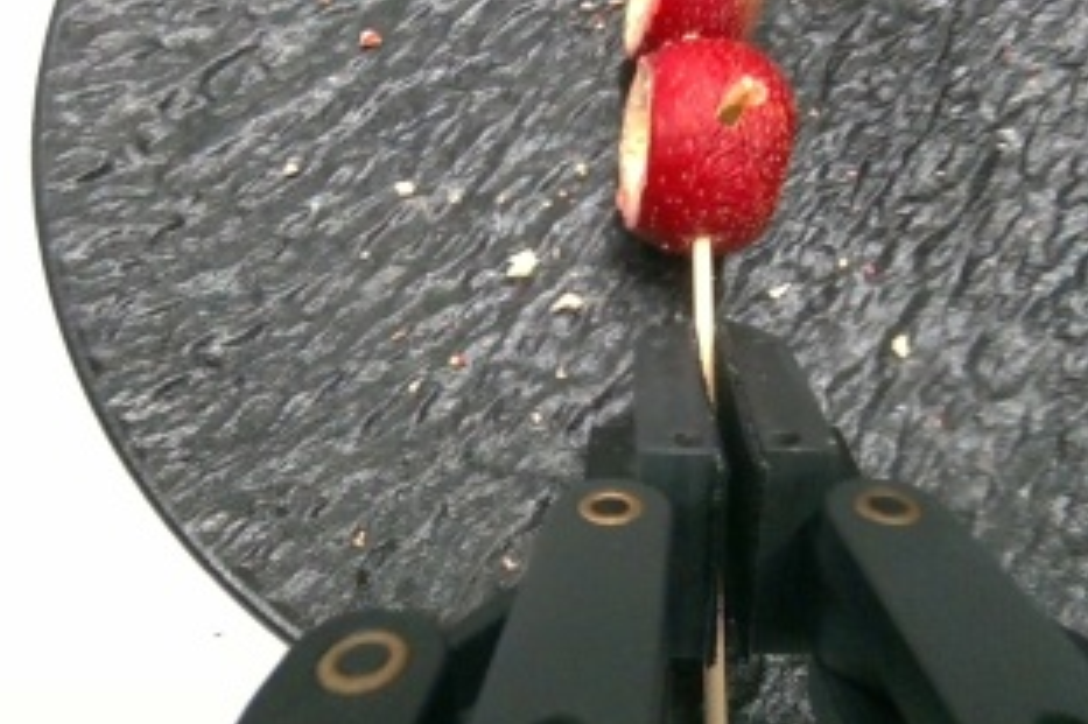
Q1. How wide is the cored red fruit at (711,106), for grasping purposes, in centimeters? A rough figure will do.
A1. 2

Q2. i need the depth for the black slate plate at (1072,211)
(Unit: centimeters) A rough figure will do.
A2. 13

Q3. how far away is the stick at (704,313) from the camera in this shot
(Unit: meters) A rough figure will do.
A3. 0.10

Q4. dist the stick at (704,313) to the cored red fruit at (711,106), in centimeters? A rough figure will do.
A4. 3

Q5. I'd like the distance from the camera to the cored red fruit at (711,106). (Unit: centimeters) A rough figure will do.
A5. 9

